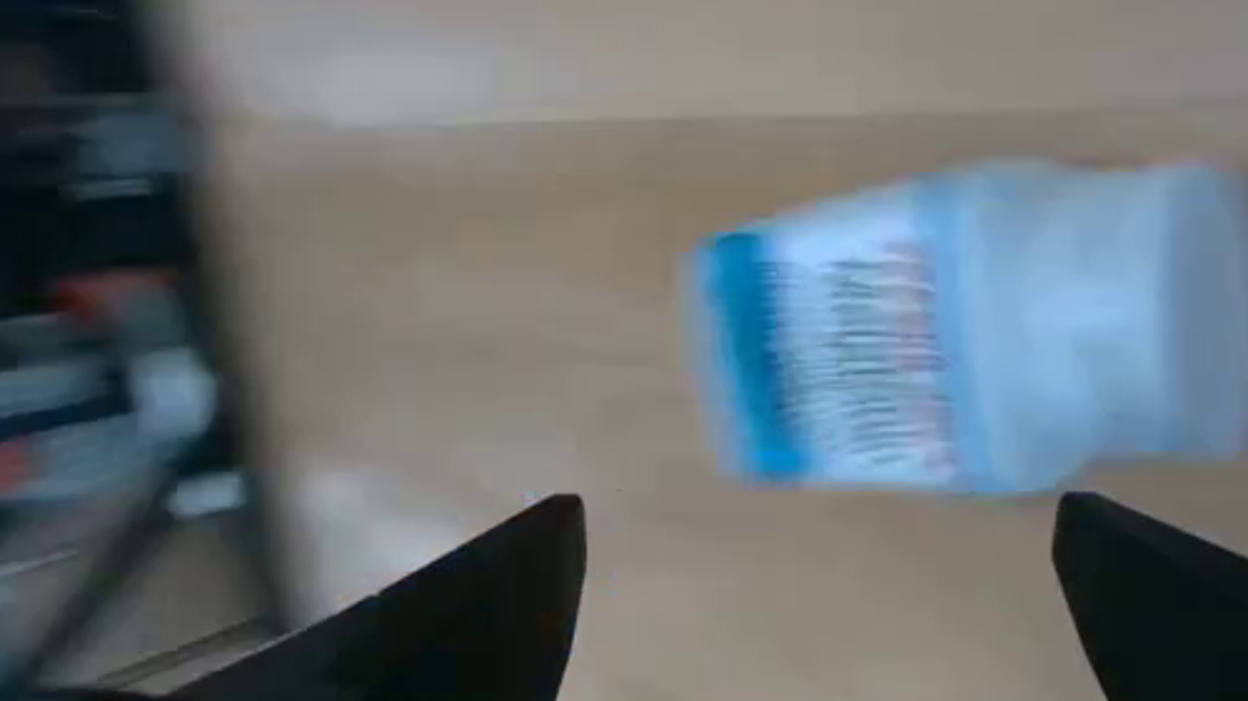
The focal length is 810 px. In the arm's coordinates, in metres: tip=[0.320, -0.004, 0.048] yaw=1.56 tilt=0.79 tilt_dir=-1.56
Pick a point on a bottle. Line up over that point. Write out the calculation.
Bottle: pixel (962, 330)
Going straight down, the gripper lands at: (931, 459)
Offset right in the picture ≈ 0.002 m
Offset up in the picture ≈ 0.021 m
Picture right, in the arm's axes = (cos(yaw), sin(yaw)) = (cos(1.56), sin(1.56)) = (0.011, 1.000)
Picture up, in the arm's axes = (-sin(yaw), cos(yaw)) = (-1.000, 0.011)
Move = offset right × picture right + offset up × picture up = 0.002 × (0.011, 1.000) + 0.021 × (-1.000, 0.011) = (-0.021, 0.002) m
Goal = tip + move = (0.320, -0.004) + (-0.021, 0.002) = (0.299, -0.002) m
Length of the move = √((-0.021)² + 0.002²) = 0.021 m
Lined up before the move (within 0.02 m)? 0.021 ≥ 0.02, so no
